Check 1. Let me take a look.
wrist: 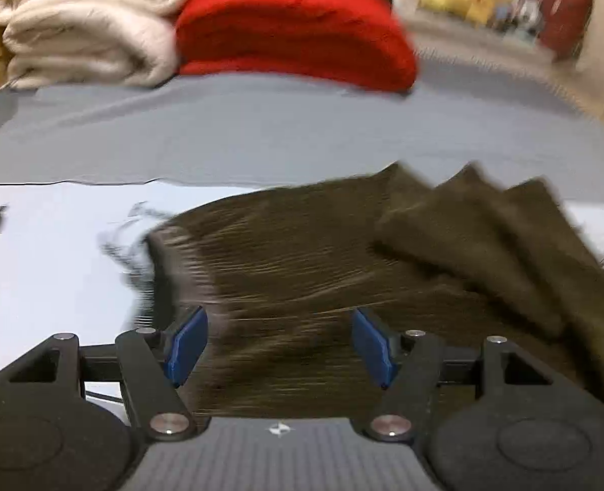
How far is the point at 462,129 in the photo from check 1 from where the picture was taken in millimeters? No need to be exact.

I'd estimate 716 millimeters.

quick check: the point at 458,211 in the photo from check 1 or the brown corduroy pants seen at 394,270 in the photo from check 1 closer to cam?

The nearer one is the brown corduroy pants seen at 394,270 in the photo from check 1.

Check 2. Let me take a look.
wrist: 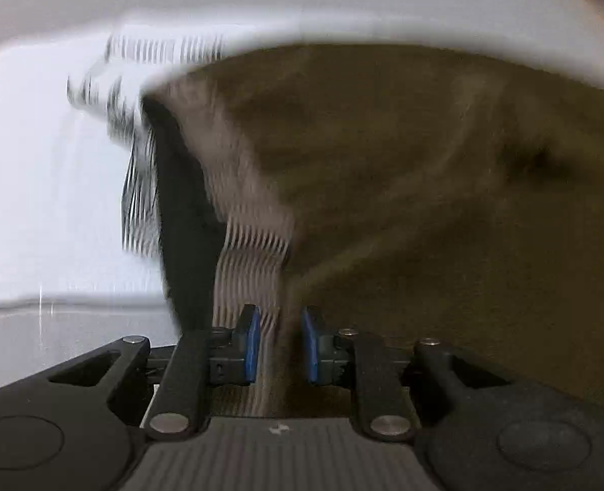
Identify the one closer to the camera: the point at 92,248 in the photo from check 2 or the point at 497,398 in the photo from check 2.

It looks like the point at 497,398 in the photo from check 2 is nearer.

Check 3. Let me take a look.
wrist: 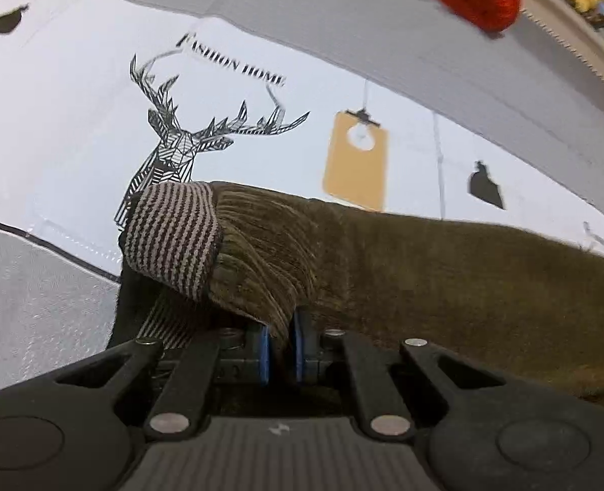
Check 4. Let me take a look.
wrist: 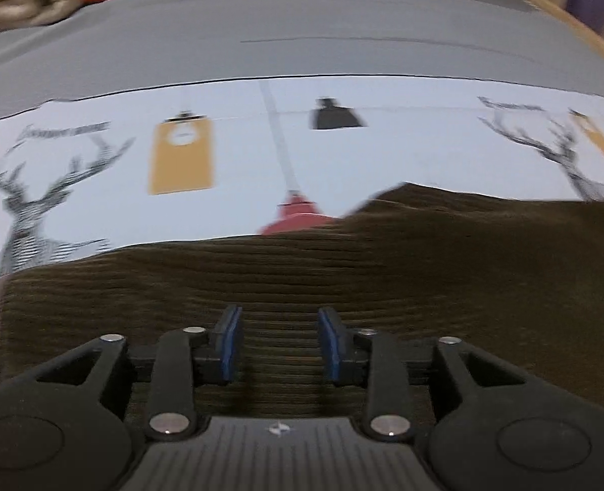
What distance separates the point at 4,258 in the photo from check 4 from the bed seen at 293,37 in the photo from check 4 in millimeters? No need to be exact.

It's about 500 millimeters.

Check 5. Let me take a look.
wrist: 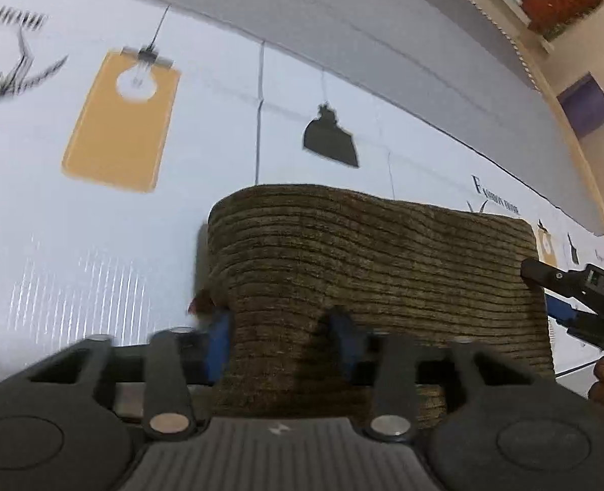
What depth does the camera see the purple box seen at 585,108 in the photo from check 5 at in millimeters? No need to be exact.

Maybe 1120 millimeters.

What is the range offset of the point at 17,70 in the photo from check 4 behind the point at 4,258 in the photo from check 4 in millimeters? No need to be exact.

Roughly 203 millimeters.

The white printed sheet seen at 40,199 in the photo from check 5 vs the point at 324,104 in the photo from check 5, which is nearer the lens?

Looks like the white printed sheet seen at 40,199 in the photo from check 5.

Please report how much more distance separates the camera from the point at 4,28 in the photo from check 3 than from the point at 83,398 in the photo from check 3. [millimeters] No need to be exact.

Something like 221 millimeters.

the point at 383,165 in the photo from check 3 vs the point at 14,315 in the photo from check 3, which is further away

It would be the point at 383,165 in the photo from check 3.

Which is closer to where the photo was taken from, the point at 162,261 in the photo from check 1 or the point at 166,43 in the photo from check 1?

The point at 162,261 in the photo from check 1, I think.

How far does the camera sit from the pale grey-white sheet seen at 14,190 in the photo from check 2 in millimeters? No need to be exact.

Somewhere near 235 millimeters.

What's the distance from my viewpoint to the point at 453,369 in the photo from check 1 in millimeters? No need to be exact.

Maybe 91 millimeters.

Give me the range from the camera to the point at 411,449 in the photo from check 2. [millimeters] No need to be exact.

Somewhere near 55 millimeters.

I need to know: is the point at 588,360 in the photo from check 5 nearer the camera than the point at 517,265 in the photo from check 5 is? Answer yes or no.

No

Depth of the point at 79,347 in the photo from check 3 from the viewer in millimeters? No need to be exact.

About 202 millimeters.

